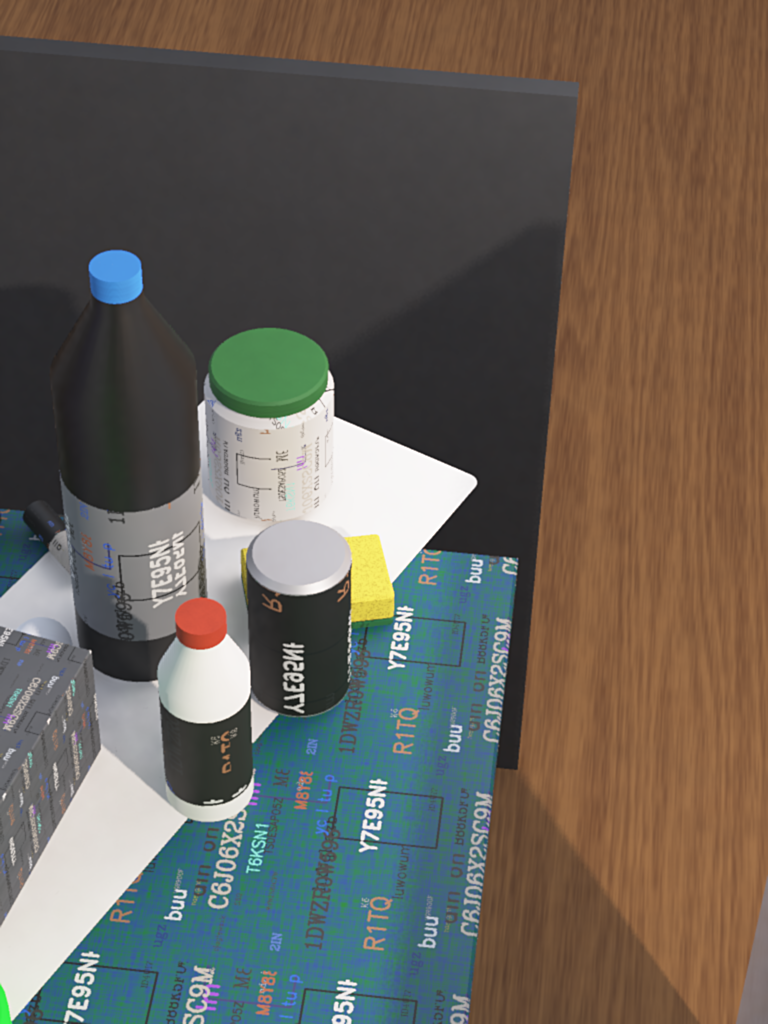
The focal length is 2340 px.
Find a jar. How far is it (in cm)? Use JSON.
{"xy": [269, 424], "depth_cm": 158.1}
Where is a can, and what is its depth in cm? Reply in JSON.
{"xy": [299, 617], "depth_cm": 144.8}
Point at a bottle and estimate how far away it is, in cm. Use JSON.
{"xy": [128, 472], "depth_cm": 140.8}
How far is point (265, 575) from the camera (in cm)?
144.0
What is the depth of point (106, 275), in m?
1.348
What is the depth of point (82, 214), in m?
1.904
